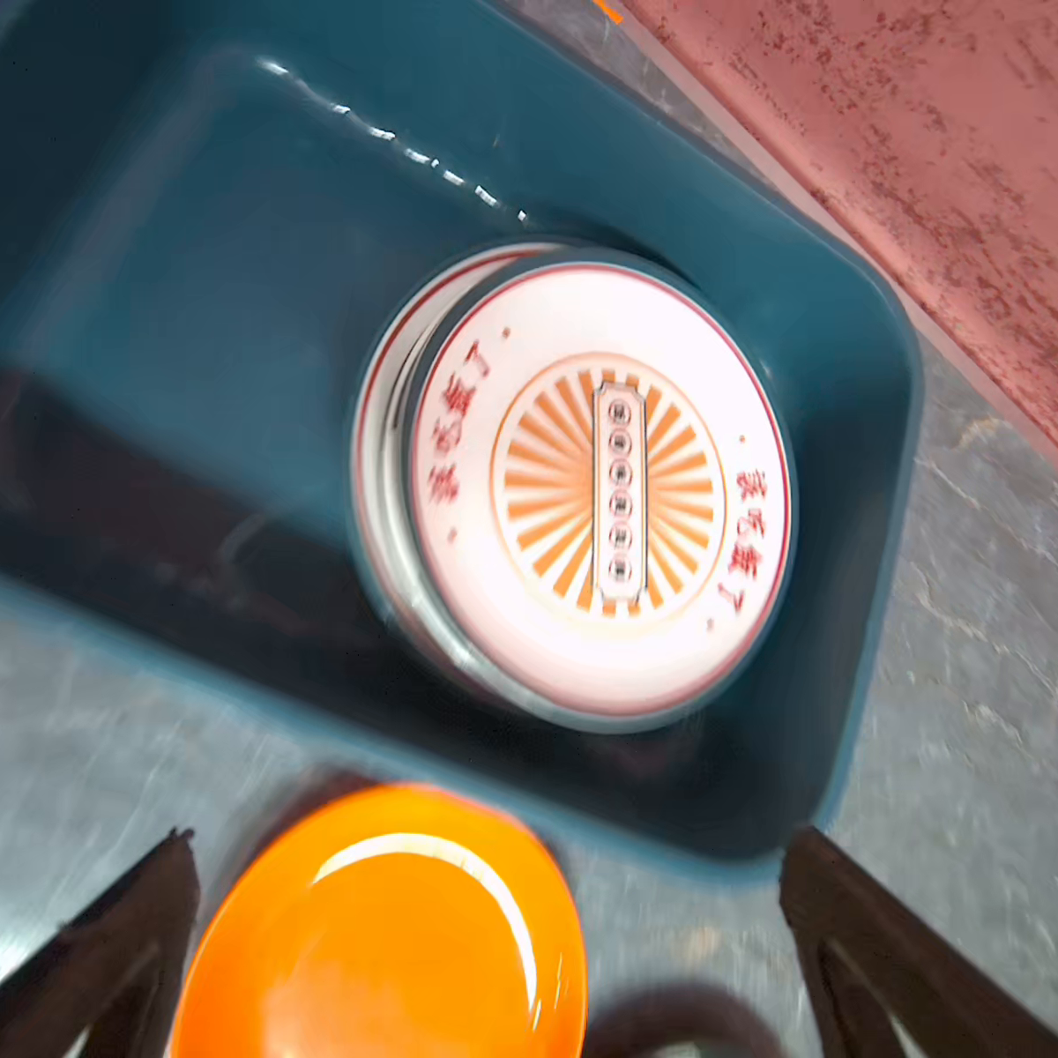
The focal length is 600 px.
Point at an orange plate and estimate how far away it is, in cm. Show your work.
Pixel: (393, 935)
Edge pixels: (213, 922), (578, 922)
Span in pixels = 578 - 213 = 365 px
Real span: about 13.8 cm
Depth = focal length * real span / span in pixels = 600 * 13.8 / 365 = 22.7 cm
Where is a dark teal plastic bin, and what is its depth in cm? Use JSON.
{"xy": [105, 277], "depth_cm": 23.4}
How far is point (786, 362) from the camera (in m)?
0.303
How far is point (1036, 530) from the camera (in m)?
0.371
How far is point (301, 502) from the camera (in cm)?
24.5
